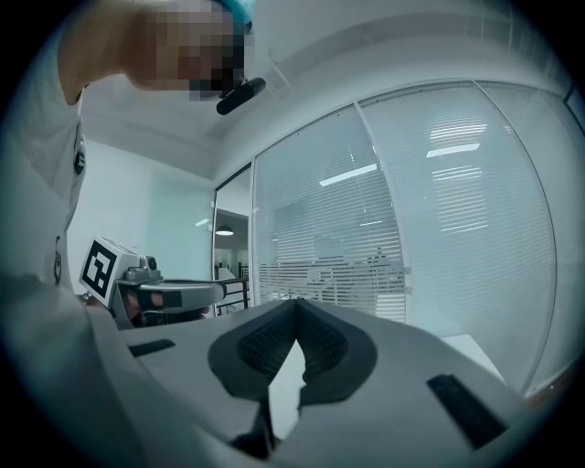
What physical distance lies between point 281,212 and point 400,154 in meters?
0.832

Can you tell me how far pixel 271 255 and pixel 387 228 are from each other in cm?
76.2

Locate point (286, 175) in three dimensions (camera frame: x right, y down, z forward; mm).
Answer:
(-57, -418, 1007)

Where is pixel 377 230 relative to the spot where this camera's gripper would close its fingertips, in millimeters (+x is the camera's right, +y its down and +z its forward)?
(422, -50, 530)

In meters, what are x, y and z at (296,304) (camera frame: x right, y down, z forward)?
(0.002, 0.060, 0.103)

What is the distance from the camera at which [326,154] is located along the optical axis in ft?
2.747

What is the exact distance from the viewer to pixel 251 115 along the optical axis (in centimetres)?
143.5

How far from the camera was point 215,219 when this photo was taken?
5.554ft

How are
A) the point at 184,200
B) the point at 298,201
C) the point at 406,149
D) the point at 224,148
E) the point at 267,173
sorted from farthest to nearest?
1. the point at 224,148
2. the point at 184,200
3. the point at 267,173
4. the point at 298,201
5. the point at 406,149

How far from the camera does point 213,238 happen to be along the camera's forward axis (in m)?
1.654

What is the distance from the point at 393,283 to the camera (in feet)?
1.846

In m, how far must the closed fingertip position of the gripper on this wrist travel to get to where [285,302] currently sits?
0.006

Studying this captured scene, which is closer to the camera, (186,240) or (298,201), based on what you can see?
(298,201)

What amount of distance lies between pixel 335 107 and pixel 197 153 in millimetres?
1883

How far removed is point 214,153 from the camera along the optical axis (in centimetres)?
179.6

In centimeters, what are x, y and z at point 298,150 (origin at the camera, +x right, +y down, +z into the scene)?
(3.3, -60.8, 97.1)

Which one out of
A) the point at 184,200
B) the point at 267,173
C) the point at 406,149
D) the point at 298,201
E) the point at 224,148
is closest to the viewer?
the point at 406,149

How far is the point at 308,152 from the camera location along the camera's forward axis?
918 mm

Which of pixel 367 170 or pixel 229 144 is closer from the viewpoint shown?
pixel 367 170

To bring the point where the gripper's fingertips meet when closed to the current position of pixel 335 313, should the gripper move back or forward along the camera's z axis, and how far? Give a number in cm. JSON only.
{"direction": "back", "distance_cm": 2.4}

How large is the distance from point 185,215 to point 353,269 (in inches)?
70.97

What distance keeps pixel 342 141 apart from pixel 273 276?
3.411 ft

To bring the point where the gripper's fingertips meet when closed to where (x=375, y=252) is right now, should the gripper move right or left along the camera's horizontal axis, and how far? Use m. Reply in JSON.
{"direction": "right", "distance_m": 0.411}

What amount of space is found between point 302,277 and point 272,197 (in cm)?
62.7

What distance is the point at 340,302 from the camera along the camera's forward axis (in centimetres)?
69.7

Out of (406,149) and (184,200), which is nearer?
(406,149)

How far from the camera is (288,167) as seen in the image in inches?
39.59
